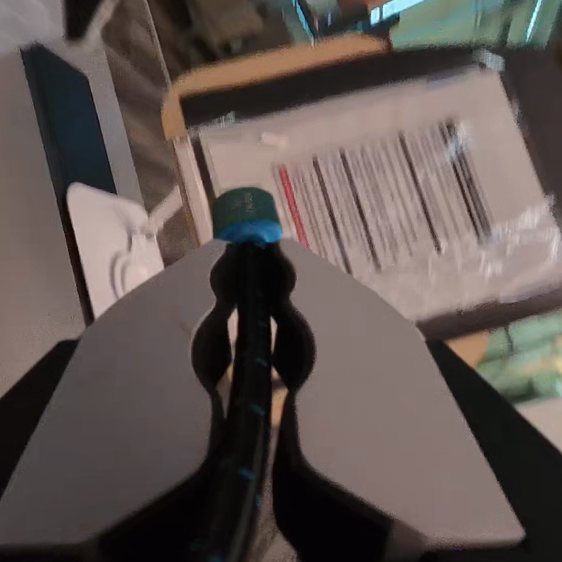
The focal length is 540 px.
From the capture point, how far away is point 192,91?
19.98 inches

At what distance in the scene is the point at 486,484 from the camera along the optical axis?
71 mm

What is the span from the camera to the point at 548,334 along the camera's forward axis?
4004 millimetres

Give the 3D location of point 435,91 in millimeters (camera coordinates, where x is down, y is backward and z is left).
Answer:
(-178, -517, -144)

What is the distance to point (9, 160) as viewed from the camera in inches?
18.44

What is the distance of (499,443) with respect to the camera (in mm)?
77

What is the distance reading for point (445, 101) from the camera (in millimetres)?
515

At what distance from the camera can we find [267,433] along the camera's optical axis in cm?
8.4

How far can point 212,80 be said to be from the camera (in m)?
0.512

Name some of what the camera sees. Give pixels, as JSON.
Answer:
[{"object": "black HDMI cable", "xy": [243, 439]}]
